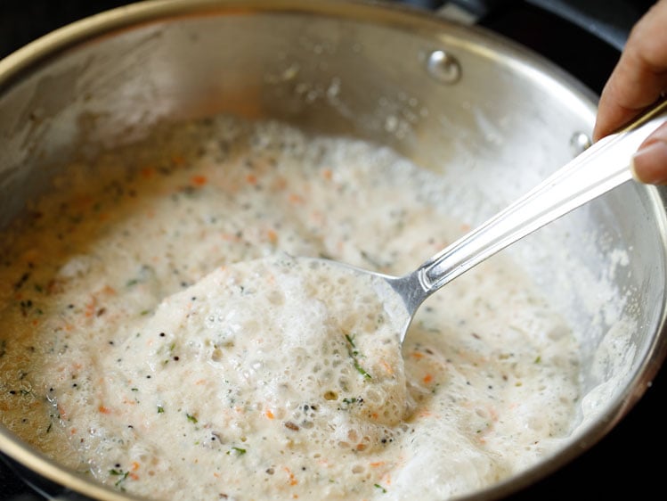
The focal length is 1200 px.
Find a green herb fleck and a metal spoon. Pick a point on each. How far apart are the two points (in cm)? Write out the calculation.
Green herb fleck: at (355, 357), depth ≈ 40.9 cm
Metal spoon: at (529, 211), depth ≈ 39.9 cm
Difference in the image plane ≈ 7.6 cm
Depth difference = 40.9 − 39.9 = 1.0 cm
Distance = √(difference in the image plane² + depth difference²) = √(7.6² + 1.0²) = 7.7 cm
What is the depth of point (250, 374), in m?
0.40
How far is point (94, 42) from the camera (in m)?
0.47
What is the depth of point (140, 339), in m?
0.42
